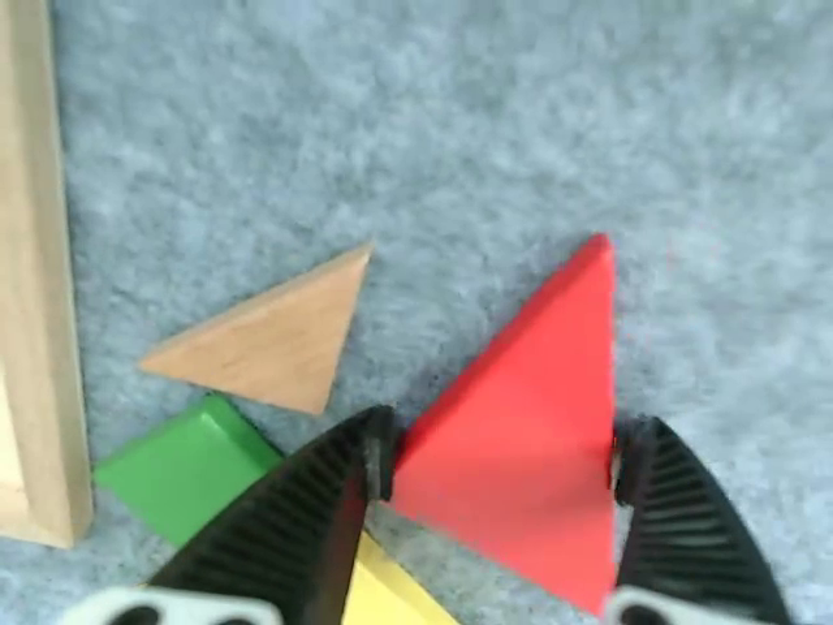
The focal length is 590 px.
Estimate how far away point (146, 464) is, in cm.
11.9
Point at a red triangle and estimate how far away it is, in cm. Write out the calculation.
Position in the image: (501, 469)
Edge pixels: (415, 423), (612, 423)
Size in pixels = 612 - 415 = 197 px
Actual size: about 3.6 cm
Depth = focal length * actual size / size in pixels = 590 * 3.6 / 197 = 10.8 cm
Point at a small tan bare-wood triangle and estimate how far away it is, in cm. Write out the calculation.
Position in the image: (270, 350)
Edge pixels: (253, 299), (307, 411)
Size in pixels = sqrt((307 - 253)^2 + (411 - 299)^2) = 124 px
Actual size: about 2.3 cm
Depth = focal length * actual size / size in pixels = 590 * 2.3 / 124 = 10.9 cm
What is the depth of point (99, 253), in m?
0.105
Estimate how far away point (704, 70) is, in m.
0.084
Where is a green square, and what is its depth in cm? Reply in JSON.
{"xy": [180, 474], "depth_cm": 12.0}
